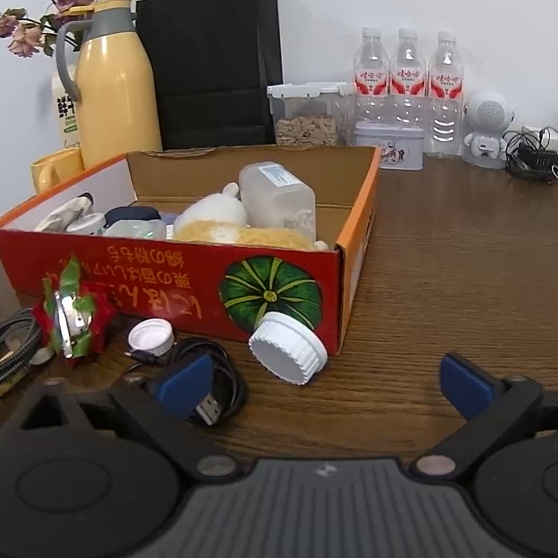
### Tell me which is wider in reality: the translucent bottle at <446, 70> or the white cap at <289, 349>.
The translucent bottle

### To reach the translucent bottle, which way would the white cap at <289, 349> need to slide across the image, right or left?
Right

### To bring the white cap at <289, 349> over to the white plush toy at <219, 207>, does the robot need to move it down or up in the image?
Up

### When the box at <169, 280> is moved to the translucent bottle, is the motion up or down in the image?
Up

